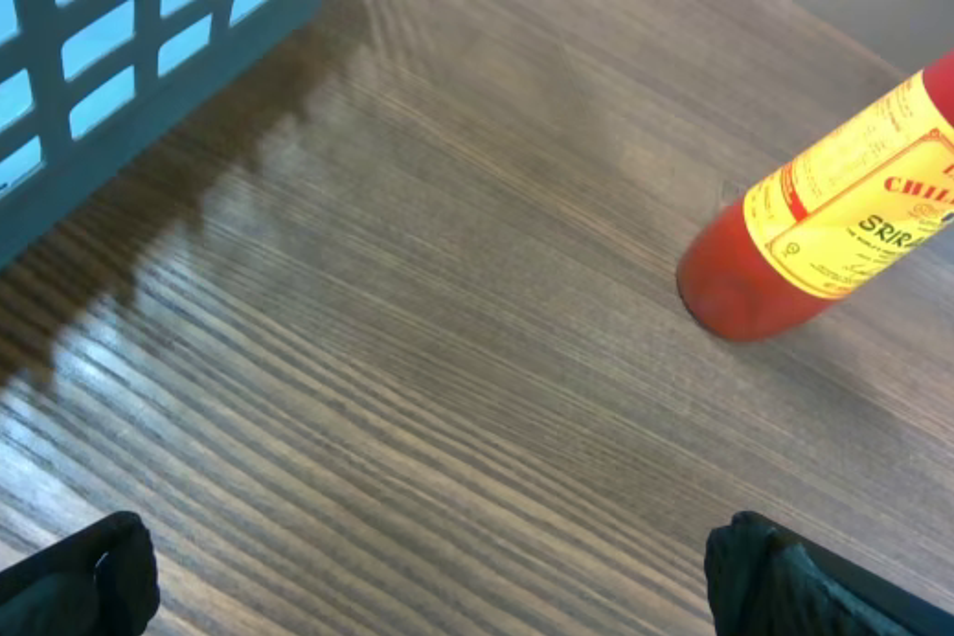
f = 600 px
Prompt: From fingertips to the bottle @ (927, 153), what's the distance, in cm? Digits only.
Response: 20.7

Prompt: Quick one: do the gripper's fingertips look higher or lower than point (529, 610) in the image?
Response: higher

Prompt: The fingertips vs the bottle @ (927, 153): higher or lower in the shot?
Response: lower

